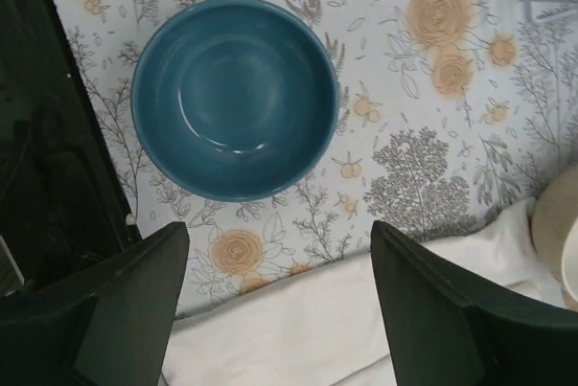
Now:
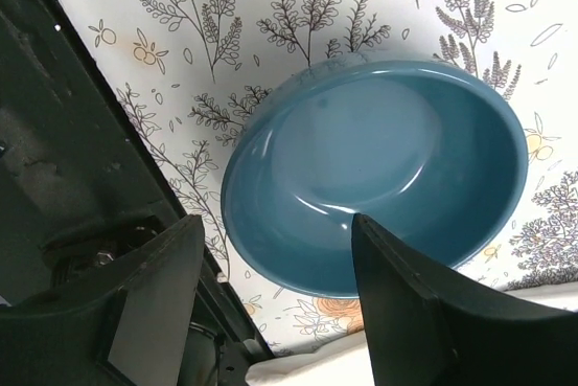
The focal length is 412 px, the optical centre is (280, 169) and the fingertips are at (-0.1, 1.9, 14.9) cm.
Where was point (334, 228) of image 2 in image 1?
[227, 165]
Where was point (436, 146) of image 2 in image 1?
[292, 97]
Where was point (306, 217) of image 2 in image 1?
[203, 150]
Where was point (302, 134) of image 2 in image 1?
[199, 77]
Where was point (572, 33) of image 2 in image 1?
[371, 25]
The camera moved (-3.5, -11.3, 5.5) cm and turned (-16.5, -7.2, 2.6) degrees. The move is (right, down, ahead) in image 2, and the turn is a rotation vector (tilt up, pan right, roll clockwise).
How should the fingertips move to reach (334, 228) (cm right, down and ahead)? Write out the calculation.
In image 1: (227, 165)
Lens distortion: small
With the camera's turn undone = (227, 165) rotated by (16.5, 7.2, -2.6) degrees = (275, 44)
Parallax in y = 44 - 228 = -184 px
Pixels from centre = 44 - 169 = -125 px
Depth = (focal length × move down - pixels from centre × move ahead) / parallax = (412 × (-11.3) - (-125) × 5.5) / (-184) = (-4655.6 - (-687.5)) / (-184) = -3968.1 / (-184) = 21.6 cm
Right of the camera = (x - centre x) × depth / focal length = (334 - 280) × 21.6 / 412 = 2.8 cm
Down from the camera = (y - centre y) × depth / focal length = (228 - 169) × 21.6 / 412 = 3.1 cm
From the fingertips = (right, down, depth) - fingertips = (2.8, 3.1, 21.6) - (-0.1, 1.9, 14.9) = (2.9, 1.2, 6.7) cm
Between the fingers? no
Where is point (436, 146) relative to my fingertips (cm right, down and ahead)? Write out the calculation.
In image 1: (292, 97)
Lens distortion: small
With the camera's turn undone = (292, 97) rotated by (16.5, 7.2, -2.6) degrees = (342, -39)
Parallax in y = -39 - 146 = -185 px
Pixels from centre = -39 - 169 = -208 px
Depth = (focal length × move down - pixels from centre × move ahead) / parallax = (412 × (-11.3) - (-208) × 5.5) / (-185) = (-4655.6 - (-1144)) / (-185) = -3511.6 / (-185) = 19.0 cm
Right of the camera = (x - centre x) × depth / focal length = (436 - 280) × 19.0 / 412 = 7.2 cm
Down from the camera = (y - centre y) × depth / focal length = (146 - 169) × 19.0 / 412 = -1.1 cm
From the fingertips = (right, down, depth) - fingertips = (7.2, -1.1, 19.0) - (-0.1, 1.9, 14.9) = (7.3, -3.0, 4.1) cm
Between the fingers? no
